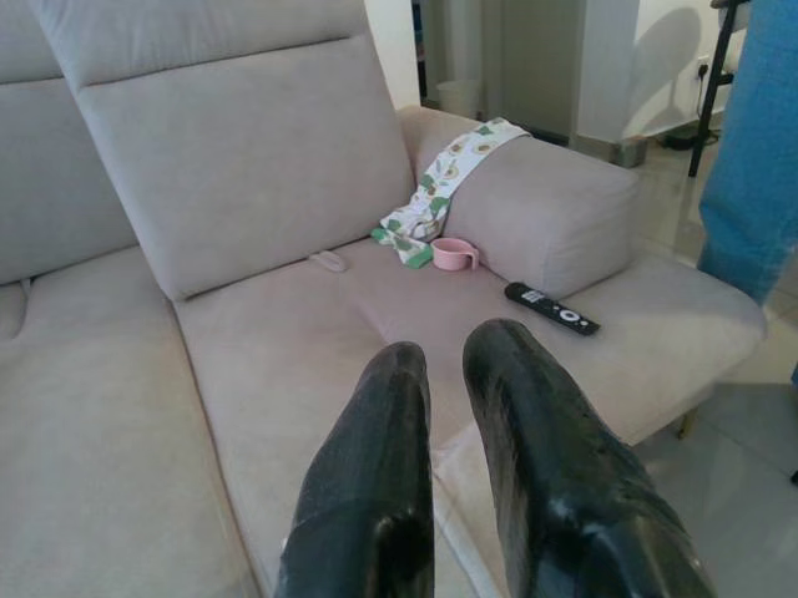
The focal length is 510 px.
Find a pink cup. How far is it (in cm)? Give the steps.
Location: (453, 254)
Endpoints: (433, 254), (478, 254)
Apparent size = 478 − 433 = 45 px
Actual size ≈ 8.5 cm
Distance from the camera = focal length × actual size / apparent size = 510 × 8.5 / 45 = 96.3 cm
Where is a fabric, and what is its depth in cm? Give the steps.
Location: (414, 223)
Endpoints: (396, 251), (507, 123)
Apparent size = √((507 − 396)² + (251 − 123)²) = 169 px
Actual size ≈ 36.6 cm
Distance from the camera = focal length × actual size / apparent size = 510 × 36.6 / 169 = 110.4 cm
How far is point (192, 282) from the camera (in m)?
0.991
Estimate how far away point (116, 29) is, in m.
0.861
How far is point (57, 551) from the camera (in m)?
0.579
